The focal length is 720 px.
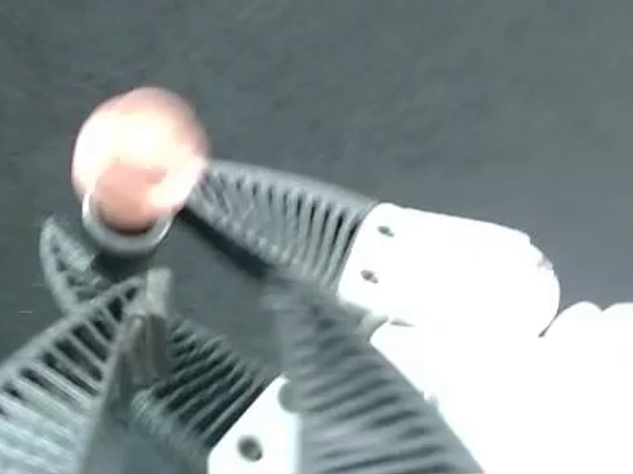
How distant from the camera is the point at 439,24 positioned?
1.183 feet

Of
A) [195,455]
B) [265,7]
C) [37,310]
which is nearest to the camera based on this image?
[195,455]

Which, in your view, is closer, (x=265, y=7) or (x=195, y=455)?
(x=195, y=455)

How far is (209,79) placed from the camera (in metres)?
0.308

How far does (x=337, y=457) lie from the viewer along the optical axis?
0.088 m

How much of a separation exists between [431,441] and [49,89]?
240 mm

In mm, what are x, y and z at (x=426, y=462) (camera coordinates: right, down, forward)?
(12, 26, 87)

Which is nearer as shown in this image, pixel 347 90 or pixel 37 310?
pixel 37 310

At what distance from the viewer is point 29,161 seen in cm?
26.8

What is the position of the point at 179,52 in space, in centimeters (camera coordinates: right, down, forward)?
(-6.0, -8.1, 30.7)

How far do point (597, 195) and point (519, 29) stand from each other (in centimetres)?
9.3

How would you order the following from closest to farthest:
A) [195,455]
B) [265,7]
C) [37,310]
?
[195,455]
[37,310]
[265,7]

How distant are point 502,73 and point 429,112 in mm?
50

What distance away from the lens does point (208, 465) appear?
118mm

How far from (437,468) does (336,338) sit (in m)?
0.025

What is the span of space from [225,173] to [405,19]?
0.768 ft

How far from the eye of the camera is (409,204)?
322mm

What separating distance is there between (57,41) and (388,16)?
0.523ft

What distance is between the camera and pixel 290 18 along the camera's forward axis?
33.3 cm

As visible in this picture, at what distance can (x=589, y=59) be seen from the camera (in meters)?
0.385

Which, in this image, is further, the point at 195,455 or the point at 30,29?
the point at 30,29

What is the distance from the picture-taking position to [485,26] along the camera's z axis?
370 millimetres

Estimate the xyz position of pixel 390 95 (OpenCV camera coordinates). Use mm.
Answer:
(34, -66, 338)
